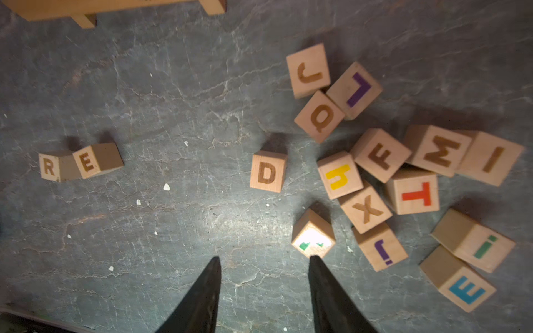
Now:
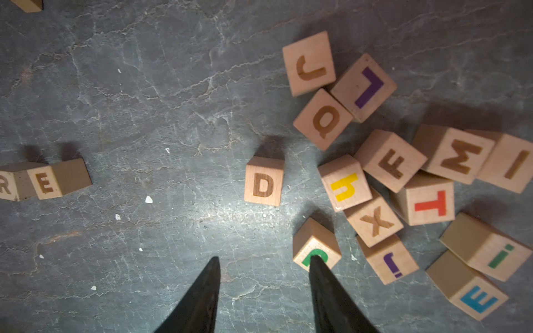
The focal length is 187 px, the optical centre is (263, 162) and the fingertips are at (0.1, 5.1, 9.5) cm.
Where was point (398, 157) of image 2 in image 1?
[385, 151]
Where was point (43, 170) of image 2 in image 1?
[85, 150]
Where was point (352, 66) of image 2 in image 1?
[345, 72]
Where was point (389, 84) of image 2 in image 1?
[376, 87]
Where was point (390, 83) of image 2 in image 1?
[376, 86]
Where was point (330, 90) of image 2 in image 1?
[326, 92]
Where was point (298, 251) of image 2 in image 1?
[296, 235]
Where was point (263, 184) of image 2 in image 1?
[266, 172]
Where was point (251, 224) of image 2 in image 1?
[255, 212]
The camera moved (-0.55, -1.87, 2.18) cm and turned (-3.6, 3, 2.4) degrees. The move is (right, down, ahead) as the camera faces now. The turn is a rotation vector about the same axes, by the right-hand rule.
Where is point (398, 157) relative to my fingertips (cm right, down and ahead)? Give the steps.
In image 1: (385, 151)
Lens distortion: small
Without the rotation = (385, 151) rotated by (3.6, -3, -2.4) degrees = (371, 135)
Disparity in x = 371 - 398 = -27 px
Pixels from centre = 371 - 263 = 108 px
Depth = (focal length * move right - pixels from centre * move ahead) / disparity = (187 * (-0.55) - 108 * 2.18) / (-27) = (-102.85 - 235.44) / (-27) = -338.29 / (-27) = 12.5 cm
Right of the camera = (x - centre x) * depth / focal length = (398 - 263) * 12.5 / 187 = 9.0 cm
Down from the camera = (y - centre y) * depth / focal length = (157 - 162) * 12.5 / 187 = -0.3 cm
From the fingertips = (right, down, depth) - fingertips = (9.0, -0.3, 12.5) - (0.1, 5.1, 9.5) = (8.9, -5.4, 3.0) cm
If I closed now, would that point be between the fingertips? no
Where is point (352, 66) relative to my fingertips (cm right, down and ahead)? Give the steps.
In image 1: (345, 72)
Lens distortion: small
Without the rotation = (345, 72) rotated by (3.6, -3, -2.4) degrees = (332, 56)
Disparity in x = 332 - 352 = -20 px
Pixels from centre = 332 - 263 = 69 px
Depth = (focal length * move right - pixels from centre * move ahead) / disparity = (187 * (-0.55) - 69 * 2.18) / (-20) = (-102.85 - 150.42) / (-20) = -253.27 / (-20) = 12.7 cm
Right of the camera ~ 6.1 cm
Down from the camera ~ -6.1 cm
From the fingertips = (right, down, depth) - fingertips = (6.1, -6.1, 12.7) - (0.1, 5.1, 9.5) = (6.0, -11.2, 3.2) cm
If I closed now, would that point be between the fingertips? no
